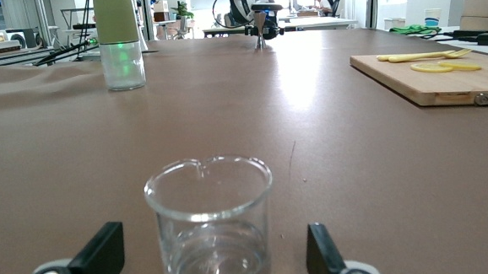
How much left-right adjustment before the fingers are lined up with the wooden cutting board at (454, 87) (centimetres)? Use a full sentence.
Centering the tool tip on the wooden cutting board at (454, 87) calls for a sideways translation of 28 cm to the right.
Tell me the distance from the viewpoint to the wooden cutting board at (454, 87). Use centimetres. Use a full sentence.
The wooden cutting board at (454, 87) has a depth from the camera of 40 cm.
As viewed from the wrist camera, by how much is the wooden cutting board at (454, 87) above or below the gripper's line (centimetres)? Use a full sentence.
Viewed through the wrist-mounted camera, the wooden cutting board at (454, 87) is displaced vertically from the gripper's boresight by 6 cm up.
